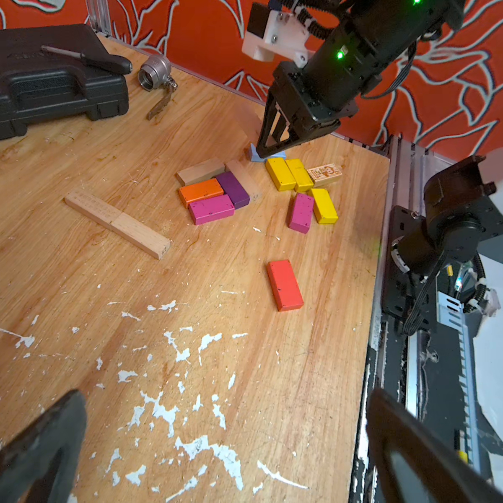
If a right-to-left scan line sweeps across the photo, does it pass the gripper after or before the red block near column 281, row 273?
after
From the camera's view, which way should the gripper move to reach the red block near column 281, row 273: left or right?
right
